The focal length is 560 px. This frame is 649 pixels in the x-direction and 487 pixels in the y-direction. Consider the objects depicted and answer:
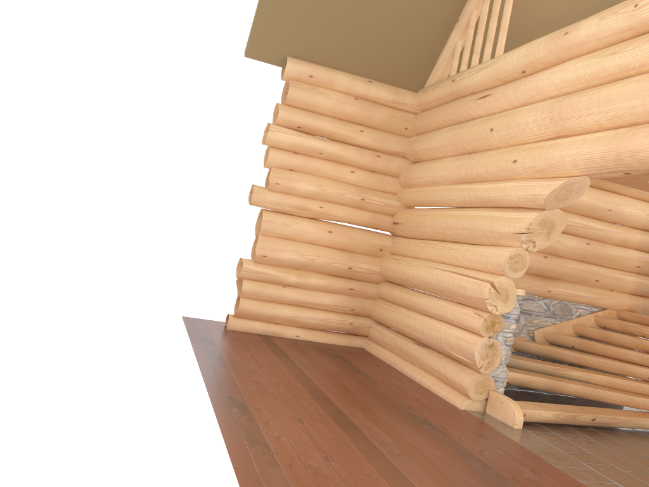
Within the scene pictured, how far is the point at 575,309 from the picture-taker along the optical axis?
8.62m

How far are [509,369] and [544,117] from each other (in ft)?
10.3

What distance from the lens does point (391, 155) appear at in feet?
30.7

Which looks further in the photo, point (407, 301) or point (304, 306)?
point (304, 306)

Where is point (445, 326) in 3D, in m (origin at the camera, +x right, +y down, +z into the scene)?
(1.58, 1.08, 7.30)

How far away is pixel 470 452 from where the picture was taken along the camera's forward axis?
5084 mm

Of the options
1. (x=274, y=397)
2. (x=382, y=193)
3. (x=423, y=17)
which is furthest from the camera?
(x=382, y=193)

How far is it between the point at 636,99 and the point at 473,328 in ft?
9.91

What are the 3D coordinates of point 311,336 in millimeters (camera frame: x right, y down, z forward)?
(-212, 1516, 9178)

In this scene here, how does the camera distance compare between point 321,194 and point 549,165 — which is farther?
point 321,194

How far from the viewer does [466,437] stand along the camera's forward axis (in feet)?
18.1

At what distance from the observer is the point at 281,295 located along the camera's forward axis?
8.99 m

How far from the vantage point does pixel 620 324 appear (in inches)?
329

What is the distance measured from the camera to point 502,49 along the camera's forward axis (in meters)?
7.63

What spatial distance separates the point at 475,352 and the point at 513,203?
1774 mm

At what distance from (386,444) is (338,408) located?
902 millimetres

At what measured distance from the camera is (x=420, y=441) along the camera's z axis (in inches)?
202

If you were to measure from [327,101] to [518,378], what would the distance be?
196 inches

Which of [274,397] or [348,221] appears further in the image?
[348,221]

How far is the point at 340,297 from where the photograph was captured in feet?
30.6

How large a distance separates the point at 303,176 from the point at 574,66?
433 centimetres

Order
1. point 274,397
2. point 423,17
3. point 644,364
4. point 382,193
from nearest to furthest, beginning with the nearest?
point 274,397 < point 644,364 < point 423,17 < point 382,193

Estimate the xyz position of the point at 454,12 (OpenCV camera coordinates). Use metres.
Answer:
(2.00, -3.54, 8.64)
